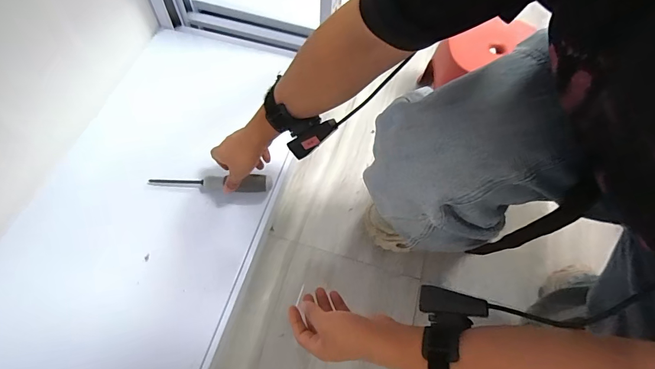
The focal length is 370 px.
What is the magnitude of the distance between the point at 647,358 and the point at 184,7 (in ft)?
3.19

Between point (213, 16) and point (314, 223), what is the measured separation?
1.772 ft

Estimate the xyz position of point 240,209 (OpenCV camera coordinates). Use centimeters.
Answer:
(-14.7, 4.2, 63.4)

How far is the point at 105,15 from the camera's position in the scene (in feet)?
2.42

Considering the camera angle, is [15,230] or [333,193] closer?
[15,230]

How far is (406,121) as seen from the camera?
375mm

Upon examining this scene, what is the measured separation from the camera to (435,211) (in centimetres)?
38.1

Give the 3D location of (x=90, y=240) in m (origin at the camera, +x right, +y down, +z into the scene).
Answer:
(-0.382, 0.091, 0.603)

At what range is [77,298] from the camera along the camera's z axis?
1.839 feet

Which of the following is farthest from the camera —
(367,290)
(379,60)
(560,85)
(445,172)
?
(367,290)

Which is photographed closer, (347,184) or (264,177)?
(264,177)

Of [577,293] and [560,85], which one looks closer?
[560,85]

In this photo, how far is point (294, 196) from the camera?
31.72 inches

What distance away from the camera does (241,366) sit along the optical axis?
2.104 feet

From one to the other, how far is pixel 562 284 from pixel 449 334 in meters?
0.43

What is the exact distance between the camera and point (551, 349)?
0.31 metres

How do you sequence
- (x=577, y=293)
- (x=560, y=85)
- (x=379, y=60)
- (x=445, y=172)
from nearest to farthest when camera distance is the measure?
(x=560, y=85) → (x=445, y=172) → (x=379, y=60) → (x=577, y=293)

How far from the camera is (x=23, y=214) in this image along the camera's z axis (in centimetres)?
61.0

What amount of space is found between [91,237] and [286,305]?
349 millimetres

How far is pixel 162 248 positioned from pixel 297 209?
28.2 centimetres

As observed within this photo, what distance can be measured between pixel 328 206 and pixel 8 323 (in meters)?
0.56

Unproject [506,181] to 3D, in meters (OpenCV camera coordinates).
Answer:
(0.169, -0.003, 0.352)

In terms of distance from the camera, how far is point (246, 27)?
34.23 inches
